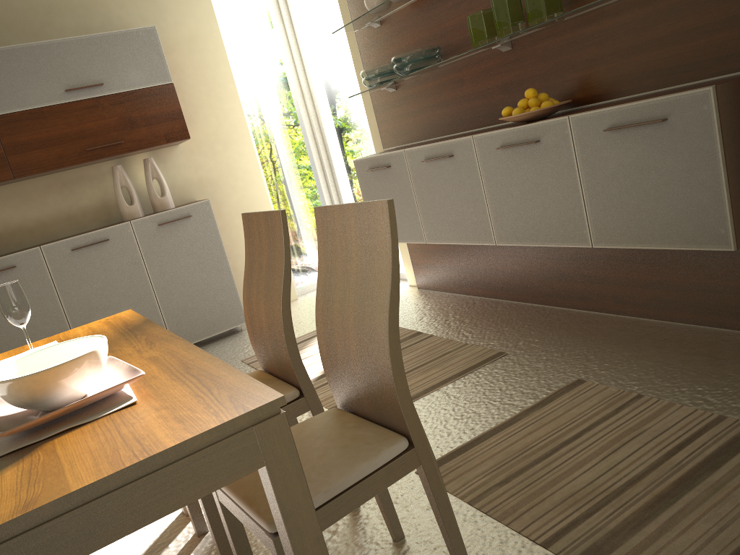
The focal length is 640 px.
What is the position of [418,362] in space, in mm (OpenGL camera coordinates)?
(246, -435, -3280)

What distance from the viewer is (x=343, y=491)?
4.61 feet

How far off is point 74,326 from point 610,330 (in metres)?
3.32

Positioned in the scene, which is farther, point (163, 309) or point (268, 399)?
point (163, 309)

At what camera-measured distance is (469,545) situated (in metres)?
1.81

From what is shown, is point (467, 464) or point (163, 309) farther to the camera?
point (163, 309)

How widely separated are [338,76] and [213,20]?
1.04 metres

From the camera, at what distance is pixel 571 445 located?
7.11 ft

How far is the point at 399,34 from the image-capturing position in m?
3.94

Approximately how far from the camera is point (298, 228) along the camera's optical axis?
5.51m

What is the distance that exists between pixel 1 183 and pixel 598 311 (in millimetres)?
3715

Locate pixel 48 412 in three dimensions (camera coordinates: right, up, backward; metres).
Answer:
(-0.64, -0.27, -1.27)

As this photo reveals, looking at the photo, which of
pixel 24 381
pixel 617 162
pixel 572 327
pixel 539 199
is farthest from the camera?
pixel 572 327

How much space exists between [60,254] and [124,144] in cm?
84

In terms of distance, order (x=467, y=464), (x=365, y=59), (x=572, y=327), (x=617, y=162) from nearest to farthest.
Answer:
(x=467, y=464)
(x=617, y=162)
(x=572, y=327)
(x=365, y=59)

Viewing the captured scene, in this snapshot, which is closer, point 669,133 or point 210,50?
point 669,133

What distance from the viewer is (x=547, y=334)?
320cm

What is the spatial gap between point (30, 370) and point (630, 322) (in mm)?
2618

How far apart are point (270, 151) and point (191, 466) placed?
458cm

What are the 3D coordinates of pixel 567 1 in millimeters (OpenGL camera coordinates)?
(883, 1232, -2864)

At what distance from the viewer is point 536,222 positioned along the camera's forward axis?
299cm

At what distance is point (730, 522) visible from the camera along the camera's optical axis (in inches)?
64.3

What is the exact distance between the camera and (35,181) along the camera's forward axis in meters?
4.38
